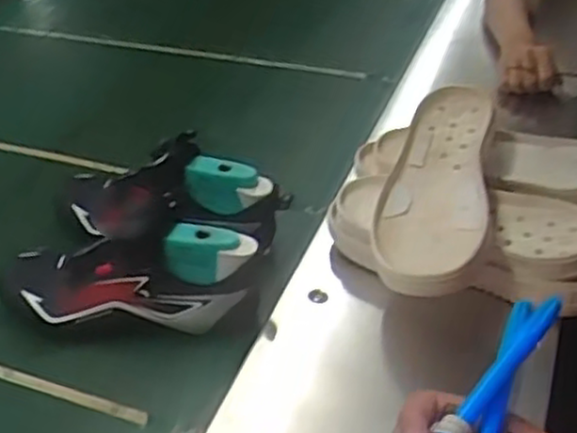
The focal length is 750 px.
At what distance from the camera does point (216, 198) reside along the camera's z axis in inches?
28.65

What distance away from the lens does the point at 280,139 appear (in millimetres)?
1124

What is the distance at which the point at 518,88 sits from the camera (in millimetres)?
928

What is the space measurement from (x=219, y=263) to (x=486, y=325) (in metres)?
0.254

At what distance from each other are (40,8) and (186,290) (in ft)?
3.821

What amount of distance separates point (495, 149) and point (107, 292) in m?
0.387

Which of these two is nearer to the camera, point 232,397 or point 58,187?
point 232,397

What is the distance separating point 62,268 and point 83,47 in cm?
57.8

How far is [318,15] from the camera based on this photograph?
4.354ft

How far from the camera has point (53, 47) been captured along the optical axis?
1.167m

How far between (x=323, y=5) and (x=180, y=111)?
333 mm

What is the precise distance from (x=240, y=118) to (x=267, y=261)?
49.0cm

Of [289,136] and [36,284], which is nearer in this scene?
[36,284]

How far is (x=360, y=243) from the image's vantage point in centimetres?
67.8

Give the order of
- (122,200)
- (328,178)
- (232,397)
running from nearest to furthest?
(232,397)
(122,200)
(328,178)

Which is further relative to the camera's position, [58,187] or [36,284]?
[58,187]

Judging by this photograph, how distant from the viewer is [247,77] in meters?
1.053

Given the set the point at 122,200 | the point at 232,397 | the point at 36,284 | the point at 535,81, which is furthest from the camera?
the point at 535,81

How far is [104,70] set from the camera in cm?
115.9

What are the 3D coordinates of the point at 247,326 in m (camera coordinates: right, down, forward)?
(-0.037, 0.098, 0.667)

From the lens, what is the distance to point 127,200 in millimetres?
754

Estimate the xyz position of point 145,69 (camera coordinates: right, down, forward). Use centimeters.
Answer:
(-21.4, -22.0, 111.2)

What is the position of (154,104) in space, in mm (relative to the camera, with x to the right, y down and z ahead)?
(-208, -174, 1158)
